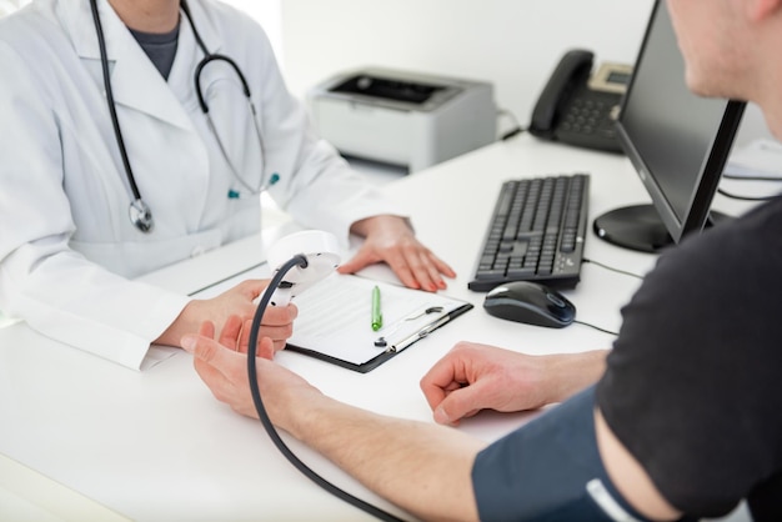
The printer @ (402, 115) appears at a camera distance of 2.4 m.
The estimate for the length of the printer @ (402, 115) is 0.4 m.
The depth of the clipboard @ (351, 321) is 1.5 m.
